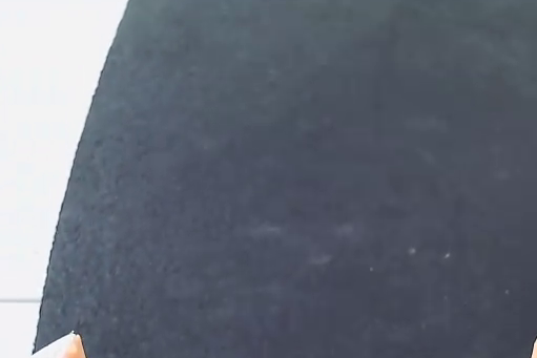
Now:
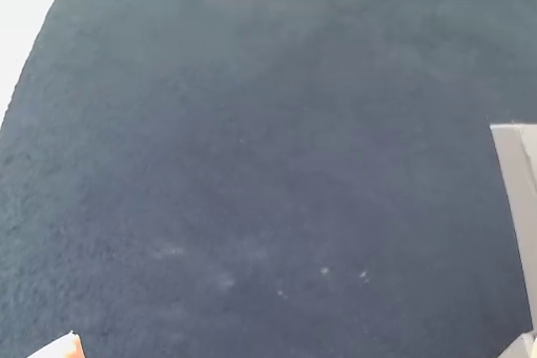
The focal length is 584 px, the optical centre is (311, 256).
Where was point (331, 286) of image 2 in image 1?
[418, 264]
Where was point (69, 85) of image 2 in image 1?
[158, 72]
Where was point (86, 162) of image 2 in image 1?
[180, 144]
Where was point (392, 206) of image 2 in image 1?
[472, 191]
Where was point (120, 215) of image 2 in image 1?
[216, 195]
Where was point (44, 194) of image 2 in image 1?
[138, 175]
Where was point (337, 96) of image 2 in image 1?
[419, 87]
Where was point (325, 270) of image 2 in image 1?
[412, 250]
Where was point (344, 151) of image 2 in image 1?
[427, 140]
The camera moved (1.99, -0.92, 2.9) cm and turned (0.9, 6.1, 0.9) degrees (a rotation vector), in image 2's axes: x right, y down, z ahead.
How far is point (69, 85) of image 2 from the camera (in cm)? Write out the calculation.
Match in image 1: (158, 72)
Lens distortion: too large to triangulate
Depth ≈ 49.7 cm
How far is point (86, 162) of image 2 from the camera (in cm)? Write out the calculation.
Match in image 1: (180, 144)
Lens distortion: too large to triangulate
Depth ≈ 44.7 cm
